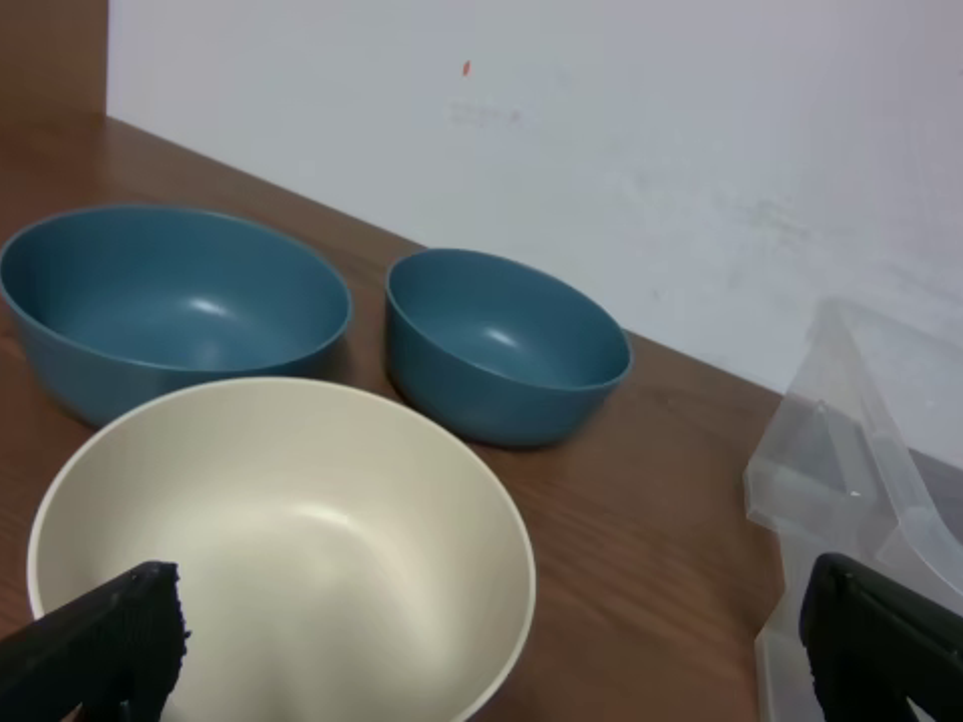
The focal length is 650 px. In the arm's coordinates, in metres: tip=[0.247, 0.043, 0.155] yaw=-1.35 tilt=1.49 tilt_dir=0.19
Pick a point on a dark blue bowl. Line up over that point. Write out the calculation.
Dark blue bowl: pixel (508, 351)
Where the gripper would land: below the picture
Gap right in the picture: about 0.077 m
Gap up in the picture: about 0.362 m
Picture right, in the arm's axes = (cos(yaw), sin(yaw)) = (cos(-1.35), sin(-1.35)) = (0.219, -0.976)
Picture up, in the arm's axes = (-sin(yaw), cos(yaw)) = (0.976, 0.219)
Move = gap right * picture right + gap up * picture up = 0.077 * (0.219, -0.976) + 0.362 * (0.976, 0.219) = (0.370, 0.004) m
Target = tip + move = (0.247, 0.043) + (0.370, 0.004) = (0.617, 0.047) m
Length of the move = sqrt(0.370^2 + 0.004^2) = 0.370 m
Lined up to begin with (within 0.02 m)? 0.370 >= 0.02, so no
